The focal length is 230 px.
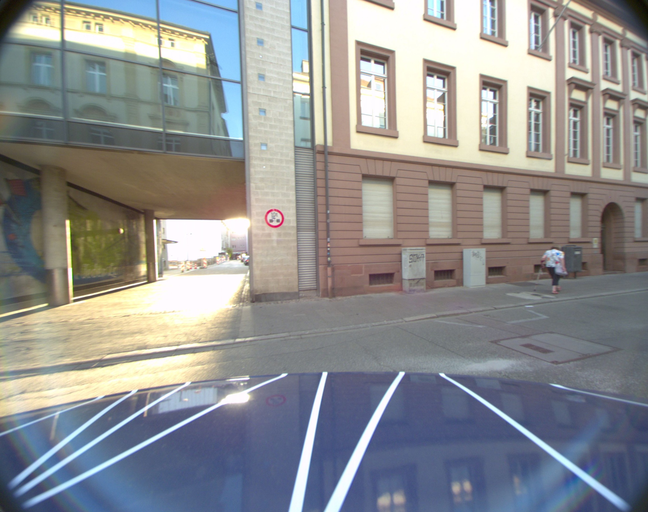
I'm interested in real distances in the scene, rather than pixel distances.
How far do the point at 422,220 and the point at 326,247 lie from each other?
3779 mm

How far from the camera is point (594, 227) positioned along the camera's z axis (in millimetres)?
11148

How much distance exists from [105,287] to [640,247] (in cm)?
2715

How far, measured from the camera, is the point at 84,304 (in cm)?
766

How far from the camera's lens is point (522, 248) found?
31.8ft

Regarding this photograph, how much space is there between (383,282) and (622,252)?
1446 centimetres

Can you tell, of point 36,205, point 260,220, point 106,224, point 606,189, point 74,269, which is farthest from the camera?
point 606,189

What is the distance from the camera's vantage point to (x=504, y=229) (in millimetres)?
9643

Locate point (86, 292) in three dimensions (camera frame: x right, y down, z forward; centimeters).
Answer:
(-941, 135, 895)

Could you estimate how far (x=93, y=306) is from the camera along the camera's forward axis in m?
7.31

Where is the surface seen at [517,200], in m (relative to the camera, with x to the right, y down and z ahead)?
(8.09, -2.45, 9.56)

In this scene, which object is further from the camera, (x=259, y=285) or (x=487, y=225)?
(x=487, y=225)

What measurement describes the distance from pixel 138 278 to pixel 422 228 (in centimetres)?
1515

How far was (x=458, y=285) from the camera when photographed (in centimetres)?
863

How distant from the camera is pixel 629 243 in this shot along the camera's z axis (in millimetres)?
12131

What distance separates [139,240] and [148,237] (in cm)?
67

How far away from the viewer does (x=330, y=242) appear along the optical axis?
713cm

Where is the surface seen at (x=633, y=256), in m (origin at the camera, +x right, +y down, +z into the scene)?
(16.44, -0.13, 12.16)

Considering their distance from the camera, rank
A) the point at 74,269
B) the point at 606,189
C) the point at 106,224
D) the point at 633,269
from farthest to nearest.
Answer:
the point at 633,269, the point at 606,189, the point at 106,224, the point at 74,269

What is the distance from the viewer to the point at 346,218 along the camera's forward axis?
728 centimetres

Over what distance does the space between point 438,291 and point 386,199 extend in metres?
3.87

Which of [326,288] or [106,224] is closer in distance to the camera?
[326,288]
